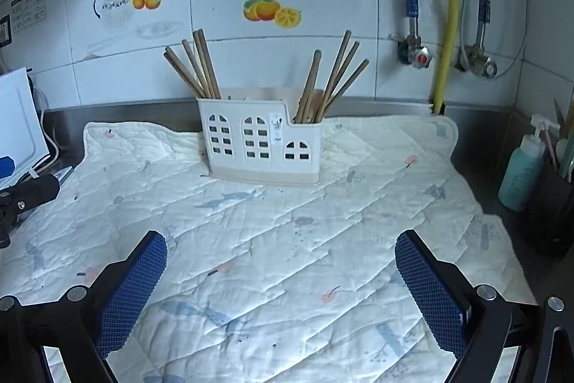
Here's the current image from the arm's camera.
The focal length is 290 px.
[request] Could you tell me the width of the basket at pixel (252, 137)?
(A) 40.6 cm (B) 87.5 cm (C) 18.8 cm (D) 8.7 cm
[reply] (C)
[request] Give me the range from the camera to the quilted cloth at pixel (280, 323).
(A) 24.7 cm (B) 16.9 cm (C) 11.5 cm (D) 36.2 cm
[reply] (A)
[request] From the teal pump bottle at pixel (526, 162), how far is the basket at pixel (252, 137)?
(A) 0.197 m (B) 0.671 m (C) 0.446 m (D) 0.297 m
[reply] (C)
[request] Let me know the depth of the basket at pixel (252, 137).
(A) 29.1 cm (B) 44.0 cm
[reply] (B)
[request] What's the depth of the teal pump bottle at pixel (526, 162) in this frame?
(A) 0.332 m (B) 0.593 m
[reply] (A)
